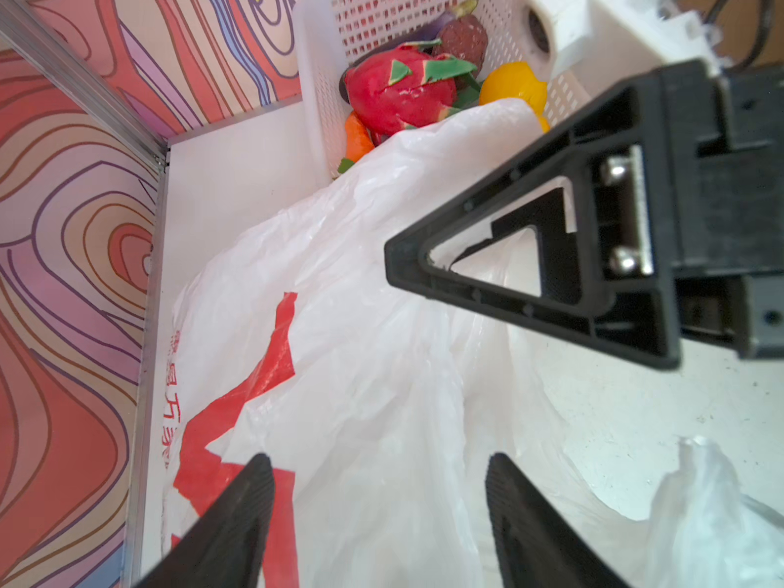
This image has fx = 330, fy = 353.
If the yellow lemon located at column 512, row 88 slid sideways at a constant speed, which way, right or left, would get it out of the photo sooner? right
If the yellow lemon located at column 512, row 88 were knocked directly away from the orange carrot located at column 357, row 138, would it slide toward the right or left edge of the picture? right
